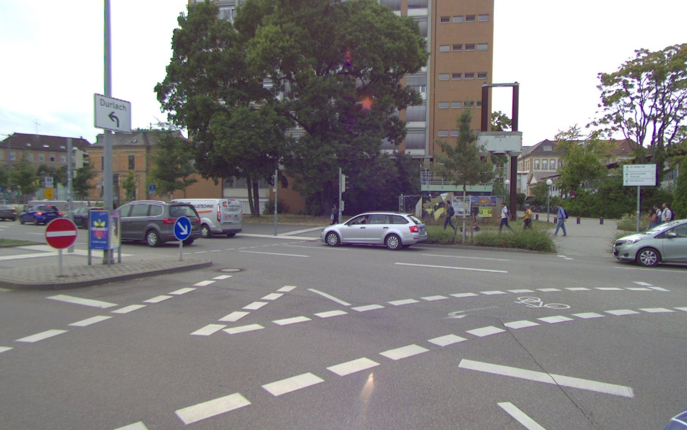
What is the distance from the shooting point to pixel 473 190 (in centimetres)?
2787

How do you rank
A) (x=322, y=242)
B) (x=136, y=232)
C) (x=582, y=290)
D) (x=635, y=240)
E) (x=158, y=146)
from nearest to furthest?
1. (x=582, y=290)
2. (x=635, y=240)
3. (x=136, y=232)
4. (x=322, y=242)
5. (x=158, y=146)

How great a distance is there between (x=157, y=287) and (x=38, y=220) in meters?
29.6

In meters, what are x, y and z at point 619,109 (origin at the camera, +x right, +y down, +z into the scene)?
(28.48, -10.45, 42.27)

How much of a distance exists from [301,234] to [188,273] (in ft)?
43.0

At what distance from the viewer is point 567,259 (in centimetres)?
1372

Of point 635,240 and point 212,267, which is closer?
point 212,267

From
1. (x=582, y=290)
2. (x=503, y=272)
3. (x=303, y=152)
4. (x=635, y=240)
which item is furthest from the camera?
(x=303, y=152)

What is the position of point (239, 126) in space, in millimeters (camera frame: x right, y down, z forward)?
(-6856, -5612, 27473)

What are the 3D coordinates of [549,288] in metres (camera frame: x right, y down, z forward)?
(4.15, 1.41, 8.27)

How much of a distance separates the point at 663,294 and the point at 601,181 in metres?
44.1

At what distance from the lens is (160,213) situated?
621 inches

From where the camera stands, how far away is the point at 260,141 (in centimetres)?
2773

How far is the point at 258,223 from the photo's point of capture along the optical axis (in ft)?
98.9

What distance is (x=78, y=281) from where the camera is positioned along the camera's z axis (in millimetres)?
7960

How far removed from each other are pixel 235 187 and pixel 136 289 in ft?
134

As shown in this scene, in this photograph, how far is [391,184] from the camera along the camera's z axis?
36184 millimetres

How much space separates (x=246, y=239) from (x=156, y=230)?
470 centimetres

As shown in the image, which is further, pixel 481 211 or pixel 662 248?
pixel 481 211

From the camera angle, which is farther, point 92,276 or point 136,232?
point 136,232

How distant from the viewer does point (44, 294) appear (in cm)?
713

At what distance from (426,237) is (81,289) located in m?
11.9

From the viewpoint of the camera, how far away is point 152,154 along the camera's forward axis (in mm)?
26637
